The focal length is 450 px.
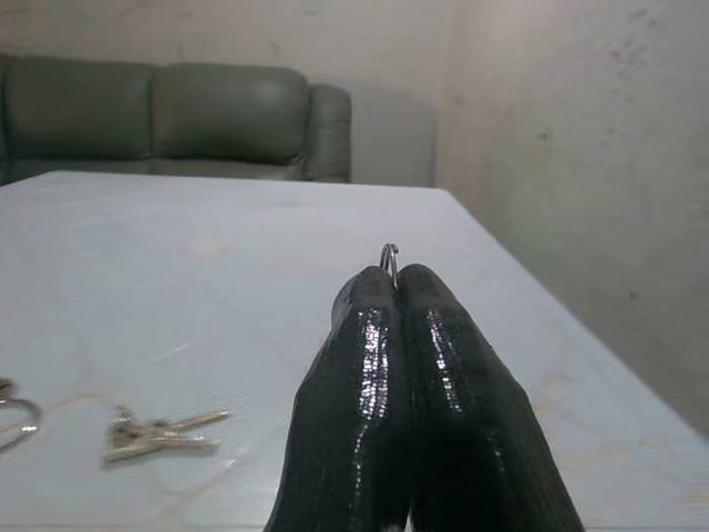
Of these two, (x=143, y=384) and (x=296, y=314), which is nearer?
(x=143, y=384)

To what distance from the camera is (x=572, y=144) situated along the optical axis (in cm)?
81.4

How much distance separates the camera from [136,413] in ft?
0.834

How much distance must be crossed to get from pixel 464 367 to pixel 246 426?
0.219 meters

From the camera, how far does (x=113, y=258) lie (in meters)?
0.467

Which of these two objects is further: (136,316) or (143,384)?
(136,316)

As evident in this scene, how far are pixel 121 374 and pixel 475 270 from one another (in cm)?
36.3

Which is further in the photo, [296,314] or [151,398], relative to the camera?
[296,314]

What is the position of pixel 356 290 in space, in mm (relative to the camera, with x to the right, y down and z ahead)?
(0, 6, 85)

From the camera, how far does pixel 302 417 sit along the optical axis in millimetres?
61

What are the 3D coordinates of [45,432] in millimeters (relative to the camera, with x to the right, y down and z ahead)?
(-162, 92, 238)

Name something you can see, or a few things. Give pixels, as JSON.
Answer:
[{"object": "thin metal ring", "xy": [390, 259]}]

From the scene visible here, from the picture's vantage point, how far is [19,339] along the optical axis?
1.041ft

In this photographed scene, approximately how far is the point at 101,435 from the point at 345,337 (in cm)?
23.0

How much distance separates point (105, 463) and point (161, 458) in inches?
1.01

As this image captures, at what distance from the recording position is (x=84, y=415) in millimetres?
252

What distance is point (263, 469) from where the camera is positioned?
227 mm

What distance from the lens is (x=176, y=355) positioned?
31.3 centimetres
